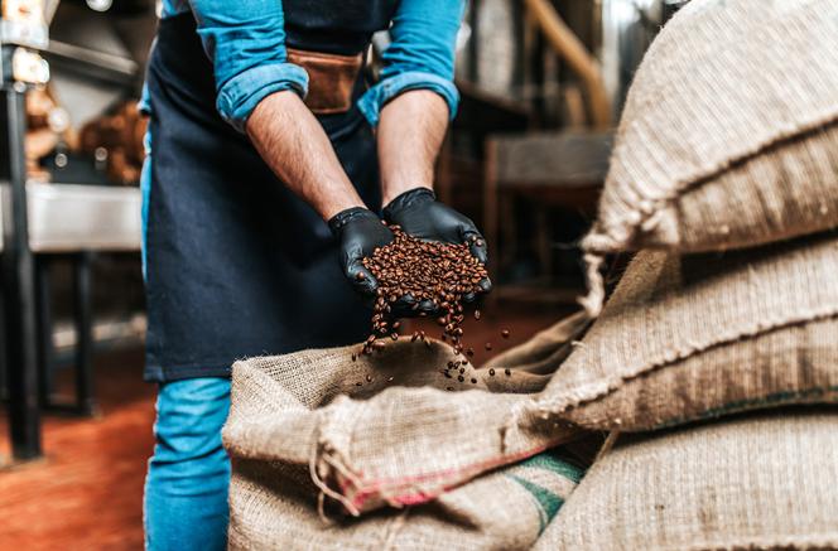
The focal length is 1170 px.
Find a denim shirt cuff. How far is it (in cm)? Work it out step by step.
Location: (404, 86)
Opposite edges: (359, 100), (454, 86)
Size in the image = sqrt((454 - 359)^2 + (100 - 86)^2) = 96 px
True size ≈ 15.9 cm
Depth = focal length * true size / size in the image = 1170 * 15.9 / 96 = 193.8 cm
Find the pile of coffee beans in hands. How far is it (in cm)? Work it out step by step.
Location: (422, 286)
Opposite edges: (372, 313), (478, 261)
Size in the image = sqrt((478 - 372)^2 + (313 - 261)^2) = 118 px
True size ≈ 15.7 cm
Depth = focal length * true size / size in the image = 1170 * 15.7 / 118 = 155.7 cm
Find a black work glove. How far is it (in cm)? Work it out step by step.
Location: (437, 227)
Opposite edges: (399, 196), (491, 284)
Size in the image = sqrt((491 - 399)^2 + (284 - 196)^2) = 127 px
True size ≈ 18.3 cm
Depth = focal length * true size / size in the image = 1170 * 18.3 / 127 = 168.6 cm
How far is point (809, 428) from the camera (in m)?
1.374
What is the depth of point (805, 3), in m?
1.348
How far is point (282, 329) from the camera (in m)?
2.010
